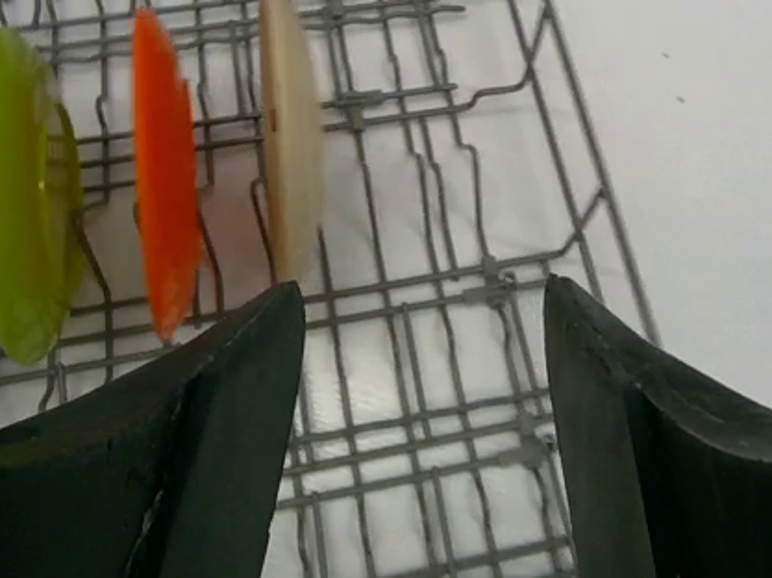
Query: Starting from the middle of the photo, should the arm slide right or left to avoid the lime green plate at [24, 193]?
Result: right
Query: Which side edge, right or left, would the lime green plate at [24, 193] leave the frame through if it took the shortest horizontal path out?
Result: left
